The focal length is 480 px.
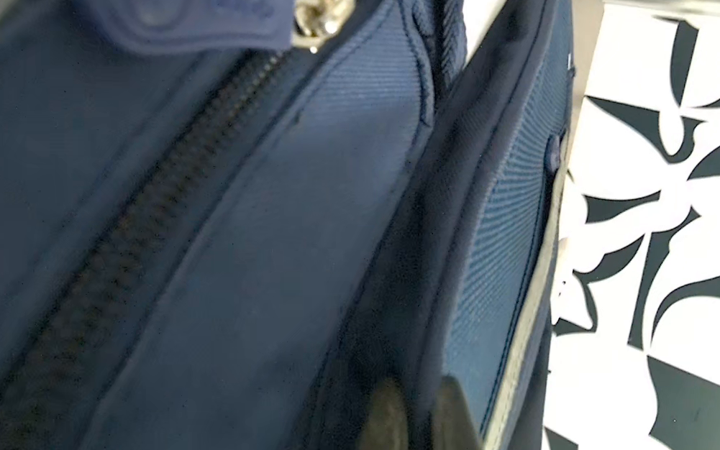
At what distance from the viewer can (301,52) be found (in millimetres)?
70

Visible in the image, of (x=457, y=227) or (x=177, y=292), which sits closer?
(x=177, y=292)

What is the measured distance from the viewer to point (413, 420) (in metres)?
0.081

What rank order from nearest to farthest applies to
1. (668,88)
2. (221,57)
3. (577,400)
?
(221,57), (668,88), (577,400)

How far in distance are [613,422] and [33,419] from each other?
838 millimetres

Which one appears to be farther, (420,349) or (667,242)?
(667,242)

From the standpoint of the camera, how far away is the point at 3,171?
52mm

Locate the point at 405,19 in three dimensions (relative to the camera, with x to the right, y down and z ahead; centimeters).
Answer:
(0.9, -3.6, 8.5)

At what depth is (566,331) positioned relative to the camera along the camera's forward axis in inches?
30.05

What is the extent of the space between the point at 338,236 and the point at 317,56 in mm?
29

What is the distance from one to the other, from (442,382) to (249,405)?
0.099 feet

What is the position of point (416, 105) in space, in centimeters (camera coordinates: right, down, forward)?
(1.2, -2.3, 9.5)

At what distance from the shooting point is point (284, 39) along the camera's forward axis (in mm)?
63

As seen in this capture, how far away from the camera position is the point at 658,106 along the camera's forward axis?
0.647m

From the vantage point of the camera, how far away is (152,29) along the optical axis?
0.167ft

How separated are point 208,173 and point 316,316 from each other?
33mm

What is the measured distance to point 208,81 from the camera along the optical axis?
0.061 m

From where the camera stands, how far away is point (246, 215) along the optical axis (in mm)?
69

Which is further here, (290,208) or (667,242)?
(667,242)

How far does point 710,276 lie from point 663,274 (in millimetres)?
58

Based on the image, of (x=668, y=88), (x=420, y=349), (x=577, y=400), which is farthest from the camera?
(x=577, y=400)

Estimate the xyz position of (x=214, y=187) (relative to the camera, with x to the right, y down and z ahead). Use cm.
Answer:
(-1.8, -0.5, 6.4)
